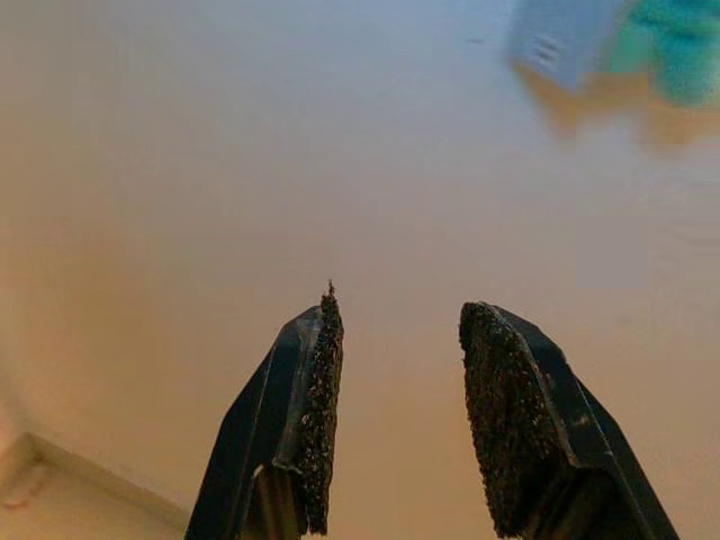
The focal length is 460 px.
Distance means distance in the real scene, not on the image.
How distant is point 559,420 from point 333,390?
0.041m

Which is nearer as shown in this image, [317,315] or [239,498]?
[239,498]

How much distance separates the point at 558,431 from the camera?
68mm

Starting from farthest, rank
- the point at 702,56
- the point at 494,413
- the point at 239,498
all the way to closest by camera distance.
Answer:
the point at 702,56 → the point at 494,413 → the point at 239,498

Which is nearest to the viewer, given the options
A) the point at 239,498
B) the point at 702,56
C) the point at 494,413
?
the point at 239,498

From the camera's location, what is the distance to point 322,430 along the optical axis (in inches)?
3.01

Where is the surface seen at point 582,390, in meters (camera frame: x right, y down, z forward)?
(0.036, 0.021, 0.074)

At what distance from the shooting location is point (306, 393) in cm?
7.6

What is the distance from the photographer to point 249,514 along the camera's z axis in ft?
0.199

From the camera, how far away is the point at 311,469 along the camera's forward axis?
0.070 metres

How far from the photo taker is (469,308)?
117mm

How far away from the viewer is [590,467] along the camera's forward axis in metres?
0.064

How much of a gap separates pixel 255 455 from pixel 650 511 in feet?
0.179

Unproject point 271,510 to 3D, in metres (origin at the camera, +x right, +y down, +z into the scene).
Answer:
(-0.013, 0.036, 0.067)

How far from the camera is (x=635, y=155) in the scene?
7.74 inches

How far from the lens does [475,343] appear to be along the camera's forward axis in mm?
101

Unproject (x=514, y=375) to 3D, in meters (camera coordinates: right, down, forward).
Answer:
(0.027, 0.020, 0.081)

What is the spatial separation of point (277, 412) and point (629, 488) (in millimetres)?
52

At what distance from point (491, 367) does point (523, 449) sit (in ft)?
0.065

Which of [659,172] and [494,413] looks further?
[659,172]

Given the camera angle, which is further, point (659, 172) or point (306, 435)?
point (659, 172)
